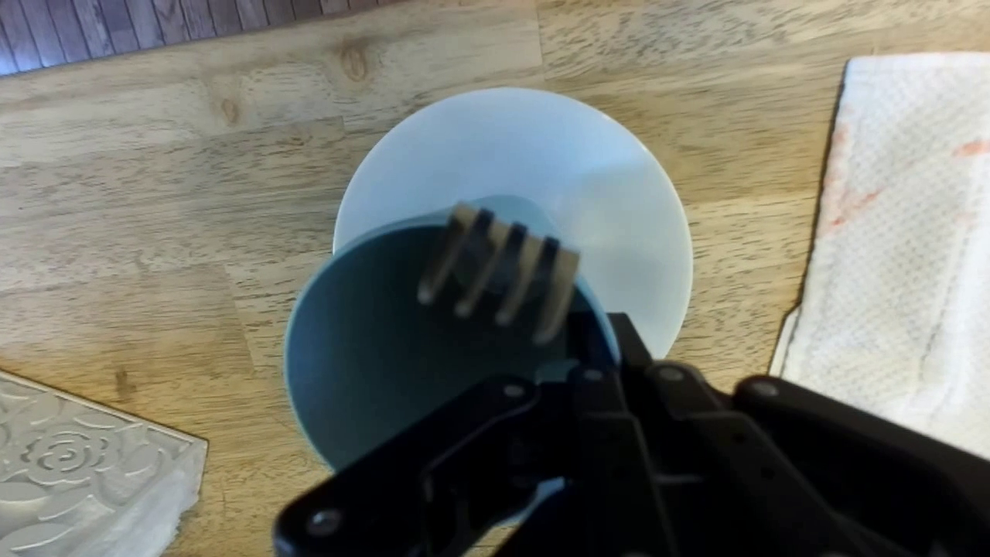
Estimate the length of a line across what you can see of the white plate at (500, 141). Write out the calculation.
Real size ≈ 15.7 cm
Edge pixels: (374, 148), (691, 253)
Apparent size = sqrt((691 - 374)^2 + (253 - 148)^2) = 334 px
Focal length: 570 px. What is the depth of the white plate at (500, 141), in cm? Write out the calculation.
Distance = focal length * real size / apparent size = 570 * 15.7 / 334 = 26.8 cm
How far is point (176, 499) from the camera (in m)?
0.318
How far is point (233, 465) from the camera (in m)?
0.347
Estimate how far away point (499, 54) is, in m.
0.260
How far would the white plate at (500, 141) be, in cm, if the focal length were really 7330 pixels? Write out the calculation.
Distance = focal length * real size / apparent size = 7330 * 15.7 / 334 = 344.6 cm
